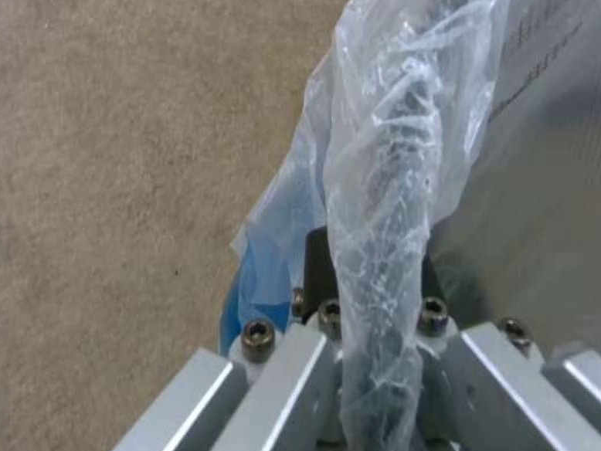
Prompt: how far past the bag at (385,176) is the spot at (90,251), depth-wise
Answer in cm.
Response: Estimated 30.6 centimeters.

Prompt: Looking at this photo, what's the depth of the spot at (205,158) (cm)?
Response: 45.1 centimeters.

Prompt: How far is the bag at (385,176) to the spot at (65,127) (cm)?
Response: approx 45.6 centimeters

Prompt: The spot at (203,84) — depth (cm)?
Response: Its depth is about 48.3 centimeters.

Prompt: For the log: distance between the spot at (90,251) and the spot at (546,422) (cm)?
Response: About 42.6 centimeters apart.

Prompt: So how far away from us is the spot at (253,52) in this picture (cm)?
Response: Looks like 51.1 centimeters.

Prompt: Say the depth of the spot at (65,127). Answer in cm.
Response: 44.2 centimeters from the camera.

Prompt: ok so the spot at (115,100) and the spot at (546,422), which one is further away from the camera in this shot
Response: The spot at (115,100) sits farther back.

